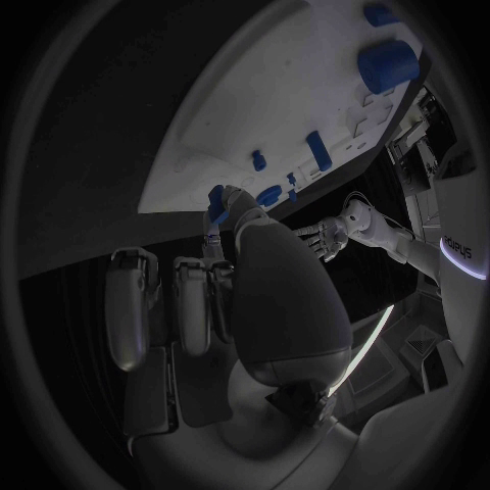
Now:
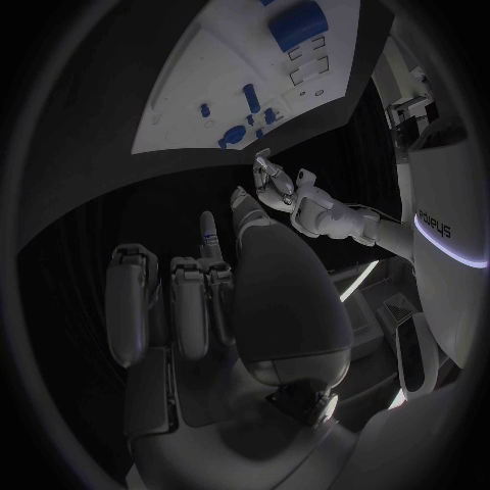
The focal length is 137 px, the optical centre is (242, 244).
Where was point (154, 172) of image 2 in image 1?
[169, 236]
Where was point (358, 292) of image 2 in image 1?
[379, 339]
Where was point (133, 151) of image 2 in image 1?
[140, 209]
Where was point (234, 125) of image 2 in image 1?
[271, 184]
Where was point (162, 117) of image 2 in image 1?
[191, 163]
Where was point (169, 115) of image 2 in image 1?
[202, 161]
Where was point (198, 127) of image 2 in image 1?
[234, 184]
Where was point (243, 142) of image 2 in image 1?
[276, 203]
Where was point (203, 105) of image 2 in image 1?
[256, 153]
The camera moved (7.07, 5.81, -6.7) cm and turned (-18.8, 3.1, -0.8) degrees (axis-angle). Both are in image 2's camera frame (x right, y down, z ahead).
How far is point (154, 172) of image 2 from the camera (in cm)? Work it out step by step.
Same point in image 1: (169, 236)
Lens distortion: too large to triangulate
Depth ≈ 32.5 cm
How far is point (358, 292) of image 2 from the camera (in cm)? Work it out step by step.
Same point in image 1: (379, 339)
Lens distortion: too large to triangulate
Depth ≈ 197.3 cm
